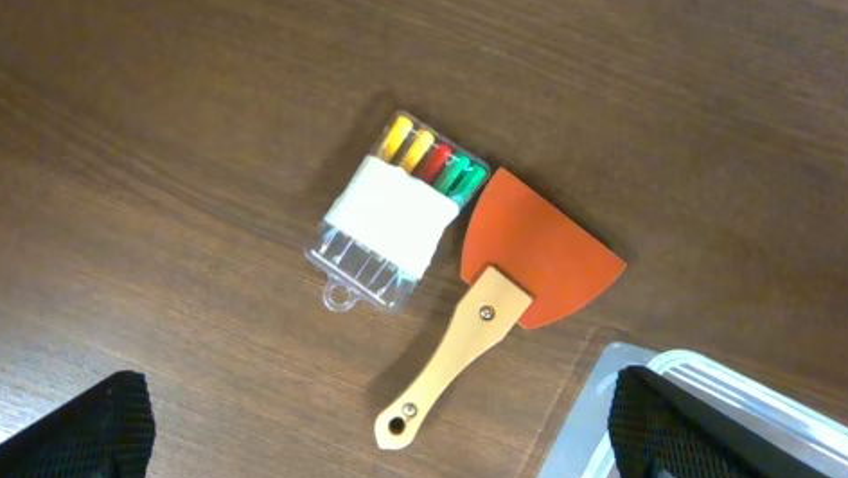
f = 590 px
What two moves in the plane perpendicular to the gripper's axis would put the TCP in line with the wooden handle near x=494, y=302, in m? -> 0.067 m right, 0.146 m down.
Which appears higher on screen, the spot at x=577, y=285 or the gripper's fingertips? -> The spot at x=577, y=285.
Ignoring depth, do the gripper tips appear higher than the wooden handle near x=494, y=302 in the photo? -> No.
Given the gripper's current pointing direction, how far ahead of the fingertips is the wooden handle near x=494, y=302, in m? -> Approximately 0.223 m.
